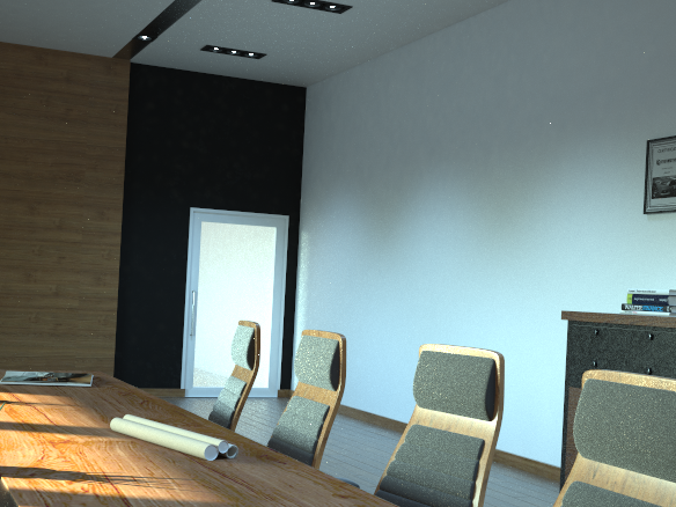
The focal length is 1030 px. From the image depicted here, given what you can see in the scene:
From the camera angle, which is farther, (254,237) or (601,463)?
(254,237)

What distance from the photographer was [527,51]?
8080 millimetres

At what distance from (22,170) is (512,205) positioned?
216 inches

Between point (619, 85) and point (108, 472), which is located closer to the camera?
point (108, 472)

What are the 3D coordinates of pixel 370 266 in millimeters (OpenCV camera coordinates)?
(336, 137, 10408)

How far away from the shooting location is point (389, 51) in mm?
10315

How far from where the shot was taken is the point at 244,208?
1200 centimetres

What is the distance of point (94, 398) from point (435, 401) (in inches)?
62.2

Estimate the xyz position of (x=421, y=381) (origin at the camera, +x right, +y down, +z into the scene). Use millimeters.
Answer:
(266, 405, 3232)

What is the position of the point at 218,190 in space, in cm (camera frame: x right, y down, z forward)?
(-138, -72, 1187)

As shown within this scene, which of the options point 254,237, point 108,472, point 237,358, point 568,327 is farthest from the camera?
point 254,237

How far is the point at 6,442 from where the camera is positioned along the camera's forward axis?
2896 millimetres

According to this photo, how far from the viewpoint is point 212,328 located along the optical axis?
1184cm

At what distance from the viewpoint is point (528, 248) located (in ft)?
25.9

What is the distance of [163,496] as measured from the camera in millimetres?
2264

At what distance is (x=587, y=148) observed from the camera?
7.29 m

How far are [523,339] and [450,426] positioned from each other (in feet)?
15.9

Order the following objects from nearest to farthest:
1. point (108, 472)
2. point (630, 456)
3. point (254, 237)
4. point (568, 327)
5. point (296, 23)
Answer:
point (630, 456) → point (108, 472) → point (568, 327) → point (296, 23) → point (254, 237)

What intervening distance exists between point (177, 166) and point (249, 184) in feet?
2.86

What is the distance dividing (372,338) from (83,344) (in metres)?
3.21

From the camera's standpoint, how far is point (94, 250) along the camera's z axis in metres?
11.2

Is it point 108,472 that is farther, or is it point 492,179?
point 492,179

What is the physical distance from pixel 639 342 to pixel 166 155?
23.7 ft
